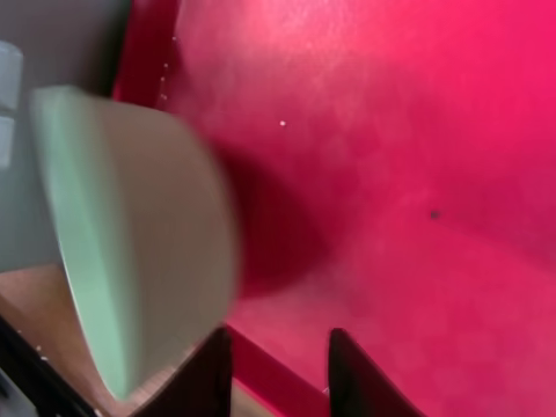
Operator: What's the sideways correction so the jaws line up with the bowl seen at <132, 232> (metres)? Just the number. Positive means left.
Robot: 0.04
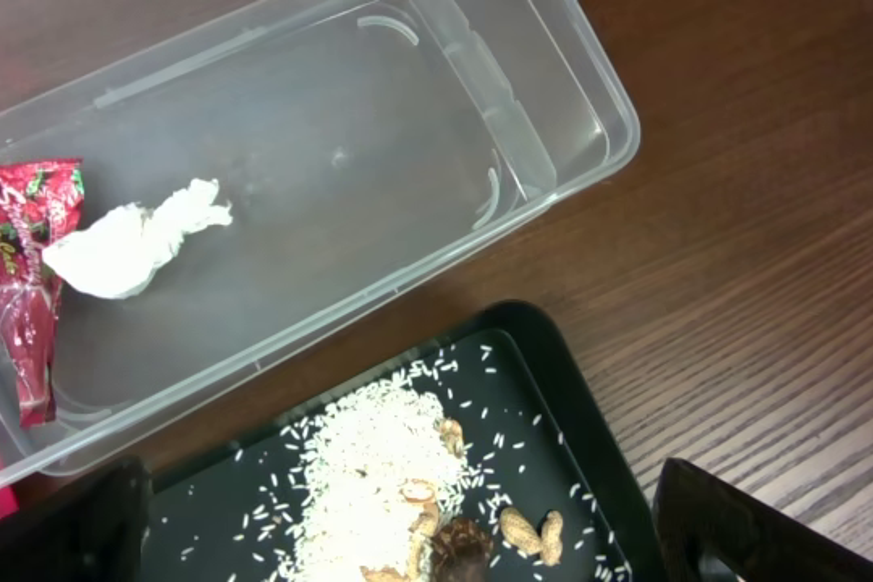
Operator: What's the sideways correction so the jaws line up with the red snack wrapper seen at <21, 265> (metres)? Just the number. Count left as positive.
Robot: 0.19
